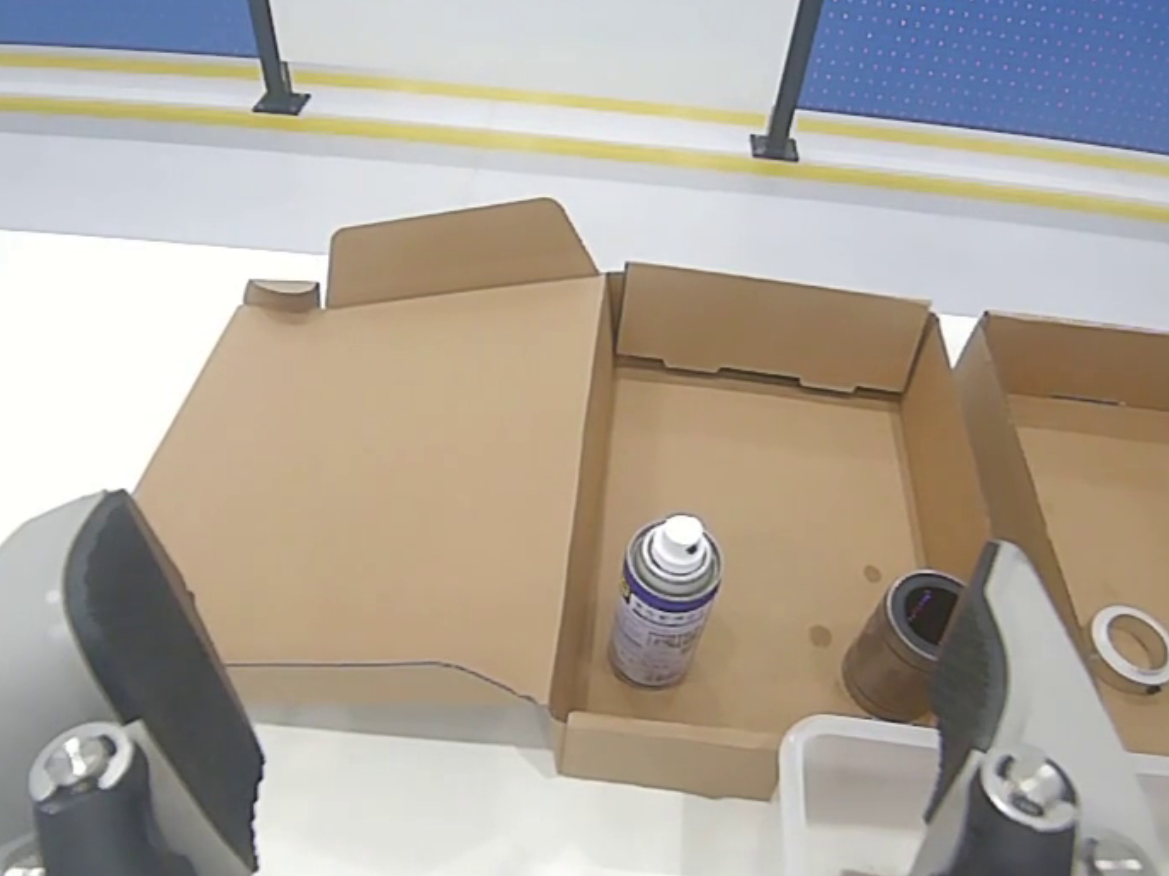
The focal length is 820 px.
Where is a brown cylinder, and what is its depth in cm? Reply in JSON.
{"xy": [887, 671], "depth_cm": 39.6}
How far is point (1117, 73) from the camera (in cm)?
218.1
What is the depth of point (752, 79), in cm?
230.4
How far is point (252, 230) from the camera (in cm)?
202.1
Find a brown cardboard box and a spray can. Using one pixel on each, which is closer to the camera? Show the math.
Brown cardboard box: pixel (402, 483), depth ≈ 44.9 cm
Spray can: pixel (674, 570), depth ≈ 35.0 cm
Depths: 35.0 < 44.9
Answer: spray can
